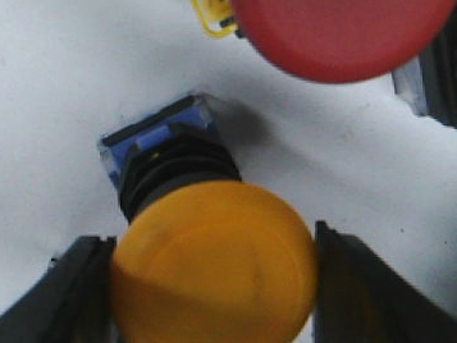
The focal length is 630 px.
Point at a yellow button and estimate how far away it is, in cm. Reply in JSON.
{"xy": [215, 264], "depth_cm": 11.0}
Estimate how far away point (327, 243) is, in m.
0.119
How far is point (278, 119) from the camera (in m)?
0.184
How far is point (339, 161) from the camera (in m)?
0.189
